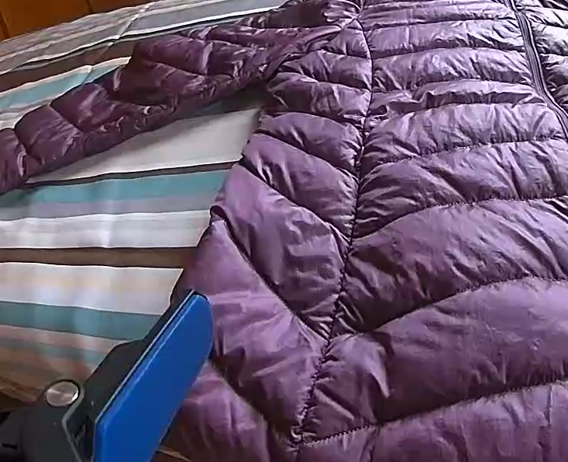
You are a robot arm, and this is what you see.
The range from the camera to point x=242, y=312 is 24.0 cm.
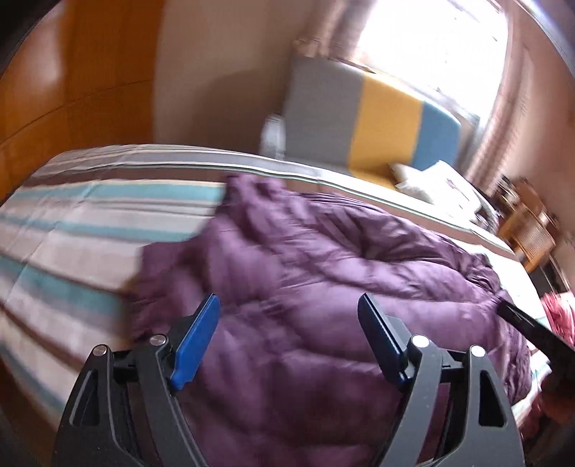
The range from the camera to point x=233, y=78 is 108.5 cm.
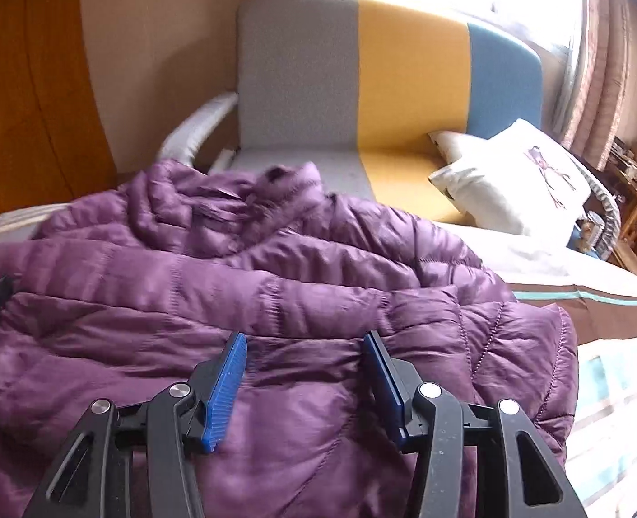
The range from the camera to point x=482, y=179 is 47.0 cm.
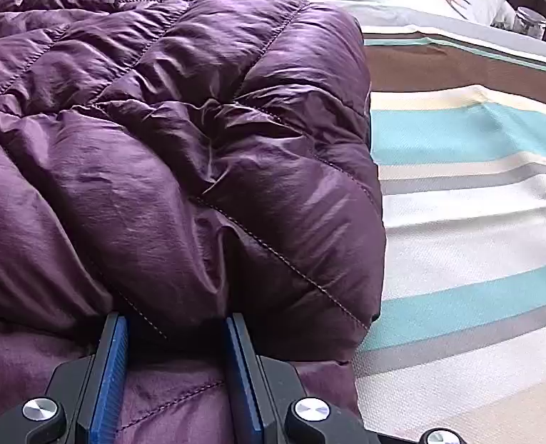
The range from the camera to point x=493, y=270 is 16.7 cm.
